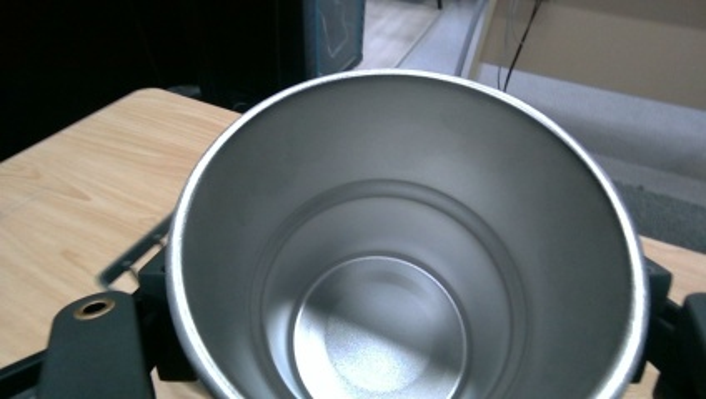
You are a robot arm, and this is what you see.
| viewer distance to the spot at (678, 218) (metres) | 1.32 |
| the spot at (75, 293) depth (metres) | 0.28 |
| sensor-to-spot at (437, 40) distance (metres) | 2.34 |
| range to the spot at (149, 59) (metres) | 1.16 |
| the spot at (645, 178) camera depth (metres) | 1.48 |
